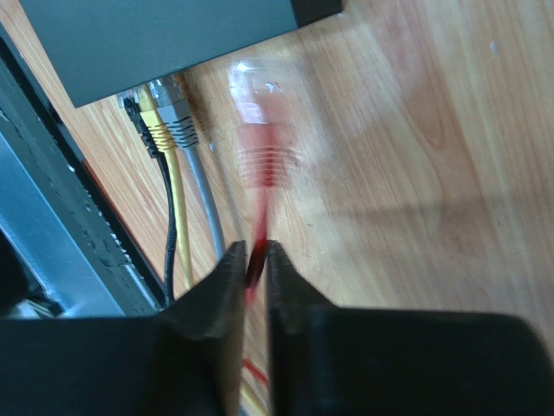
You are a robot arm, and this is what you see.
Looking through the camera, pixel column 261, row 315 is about 0.249 m away.
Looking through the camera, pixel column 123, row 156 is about 0.252 m away.
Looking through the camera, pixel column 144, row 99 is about 0.169 m away.
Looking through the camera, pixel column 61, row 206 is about 0.383 m away.
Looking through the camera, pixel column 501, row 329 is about 0.034 m away.
